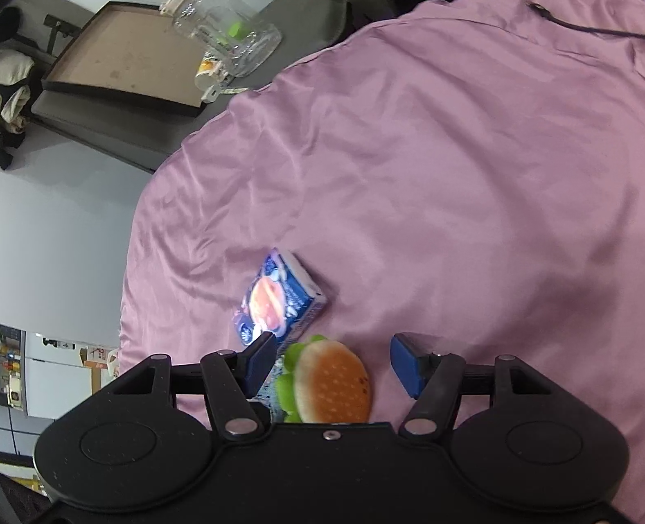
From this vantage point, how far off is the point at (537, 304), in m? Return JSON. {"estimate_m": 0.114}
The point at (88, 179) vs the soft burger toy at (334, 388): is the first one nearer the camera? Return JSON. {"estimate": false}
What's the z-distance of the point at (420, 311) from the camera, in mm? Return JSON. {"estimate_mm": 153}
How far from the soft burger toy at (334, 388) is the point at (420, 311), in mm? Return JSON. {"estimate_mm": 60}
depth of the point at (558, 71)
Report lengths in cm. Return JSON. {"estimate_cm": 12.3}
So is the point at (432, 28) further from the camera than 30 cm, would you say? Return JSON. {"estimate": false}
